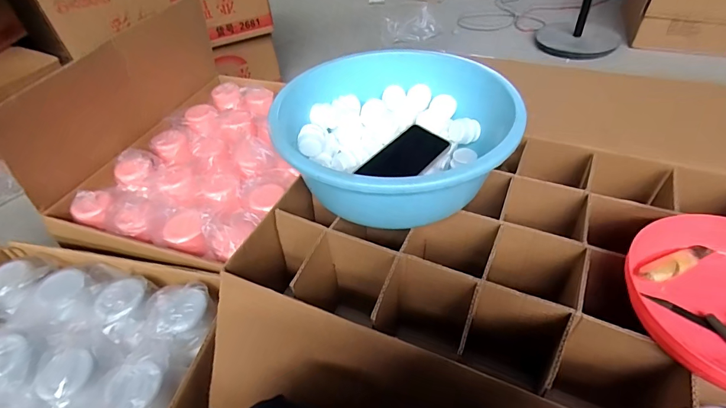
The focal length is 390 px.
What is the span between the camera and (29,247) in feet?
2.43

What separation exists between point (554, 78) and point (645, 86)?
0.16 meters

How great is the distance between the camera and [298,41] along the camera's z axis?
6.689 feet

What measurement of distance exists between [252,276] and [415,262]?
246 mm

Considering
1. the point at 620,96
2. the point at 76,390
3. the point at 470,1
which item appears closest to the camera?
the point at 76,390

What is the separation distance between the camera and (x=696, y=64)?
143.3cm

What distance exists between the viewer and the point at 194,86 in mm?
1063

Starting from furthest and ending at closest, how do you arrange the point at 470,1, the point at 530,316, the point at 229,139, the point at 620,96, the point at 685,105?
the point at 470,1, the point at 229,139, the point at 620,96, the point at 685,105, the point at 530,316

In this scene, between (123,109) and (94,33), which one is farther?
(94,33)

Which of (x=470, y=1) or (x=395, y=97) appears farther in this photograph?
(x=470, y=1)

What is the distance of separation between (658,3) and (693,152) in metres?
1.35

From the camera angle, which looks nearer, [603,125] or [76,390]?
[76,390]

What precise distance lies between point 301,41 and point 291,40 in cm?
4.9

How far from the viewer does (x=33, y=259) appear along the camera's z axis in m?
0.70

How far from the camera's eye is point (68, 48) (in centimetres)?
107.9

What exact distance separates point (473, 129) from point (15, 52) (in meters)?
1.38

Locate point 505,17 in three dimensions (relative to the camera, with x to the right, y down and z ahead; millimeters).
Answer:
(753, -984, 2069)

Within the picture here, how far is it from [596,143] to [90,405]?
971mm

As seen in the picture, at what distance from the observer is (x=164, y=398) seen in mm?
550

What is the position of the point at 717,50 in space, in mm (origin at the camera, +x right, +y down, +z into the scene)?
(1414, -612, 1566)

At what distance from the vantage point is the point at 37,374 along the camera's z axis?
1.864 feet

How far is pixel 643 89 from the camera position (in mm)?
744

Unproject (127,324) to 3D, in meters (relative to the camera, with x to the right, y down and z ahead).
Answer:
(-0.378, 0.193, 0.631)
